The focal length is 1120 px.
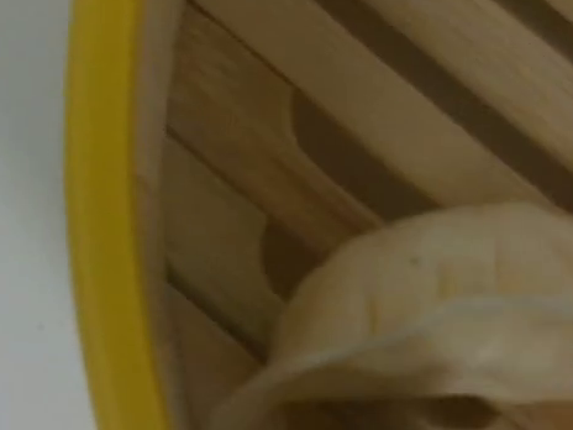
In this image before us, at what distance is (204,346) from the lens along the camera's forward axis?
14.0cm

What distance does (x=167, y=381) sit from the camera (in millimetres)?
110

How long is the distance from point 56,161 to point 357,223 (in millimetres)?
56

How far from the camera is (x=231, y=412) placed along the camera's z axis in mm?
139

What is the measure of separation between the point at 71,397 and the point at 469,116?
0.242 ft

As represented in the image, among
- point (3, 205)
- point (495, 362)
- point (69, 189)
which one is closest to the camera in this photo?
point (69, 189)

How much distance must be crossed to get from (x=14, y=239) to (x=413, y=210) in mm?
66

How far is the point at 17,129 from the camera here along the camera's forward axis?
6.86 inches

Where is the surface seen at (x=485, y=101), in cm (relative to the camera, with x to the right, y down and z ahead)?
(2.5, -1.4, 14.3)

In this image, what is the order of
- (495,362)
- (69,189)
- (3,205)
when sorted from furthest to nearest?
(3,205) > (495,362) > (69,189)

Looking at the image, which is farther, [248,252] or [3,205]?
[3,205]

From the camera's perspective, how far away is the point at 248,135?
0.470 feet

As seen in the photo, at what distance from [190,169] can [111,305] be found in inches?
1.55

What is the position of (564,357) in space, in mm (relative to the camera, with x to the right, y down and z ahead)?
(32, 17, 131)

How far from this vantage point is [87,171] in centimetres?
10.7

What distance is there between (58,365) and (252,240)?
0.152 ft

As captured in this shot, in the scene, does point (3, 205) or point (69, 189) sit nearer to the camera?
point (69, 189)

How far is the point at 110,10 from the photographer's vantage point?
0.107m

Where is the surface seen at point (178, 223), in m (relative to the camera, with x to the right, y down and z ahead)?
(-0.014, 0.001, 0.142)

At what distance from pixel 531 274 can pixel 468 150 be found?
0.067 feet

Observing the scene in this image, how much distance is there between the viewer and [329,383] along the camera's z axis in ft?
0.445

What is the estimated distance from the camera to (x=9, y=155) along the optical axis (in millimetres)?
174

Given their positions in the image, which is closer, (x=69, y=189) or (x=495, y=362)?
(x=69, y=189)
